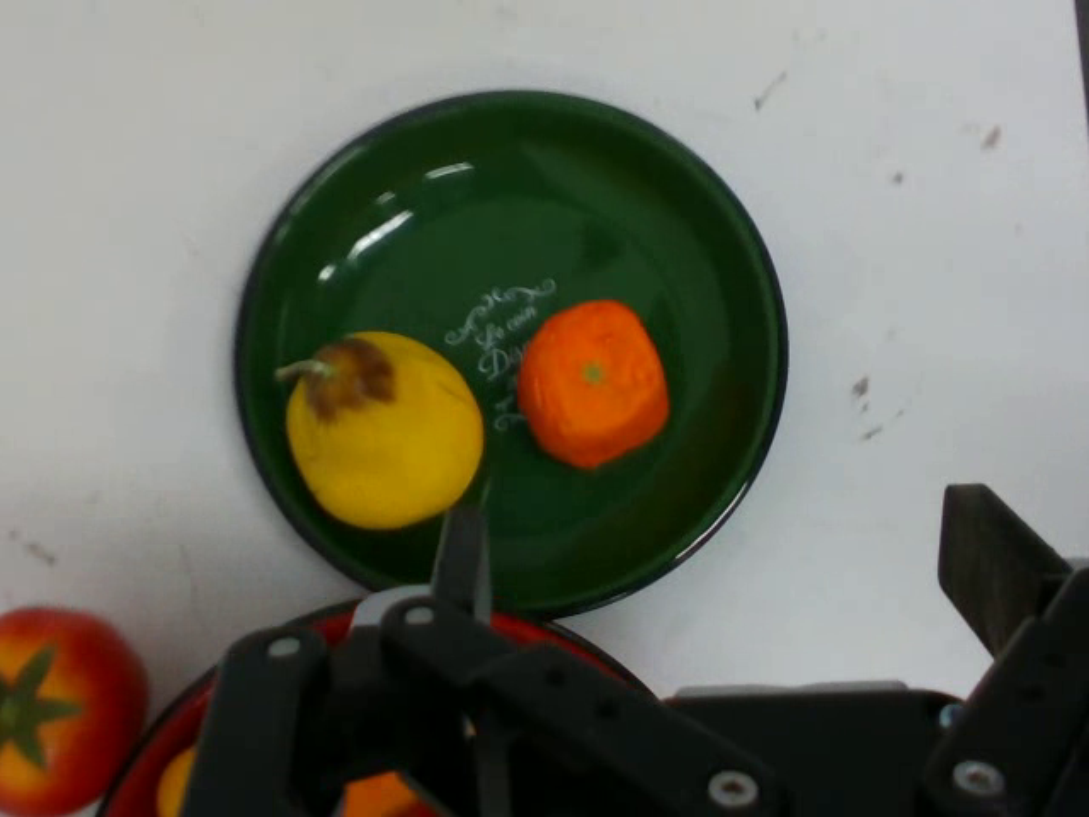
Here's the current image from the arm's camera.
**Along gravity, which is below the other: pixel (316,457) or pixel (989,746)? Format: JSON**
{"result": "pixel (316,457)"}

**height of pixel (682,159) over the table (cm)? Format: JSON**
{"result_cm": 2.9}

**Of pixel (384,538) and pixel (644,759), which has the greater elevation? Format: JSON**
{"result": "pixel (644,759)"}

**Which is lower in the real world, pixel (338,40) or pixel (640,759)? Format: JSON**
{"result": "pixel (338,40)"}

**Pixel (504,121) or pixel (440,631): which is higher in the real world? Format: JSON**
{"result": "pixel (440,631)"}

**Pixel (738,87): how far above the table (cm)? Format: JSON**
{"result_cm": 0.0}

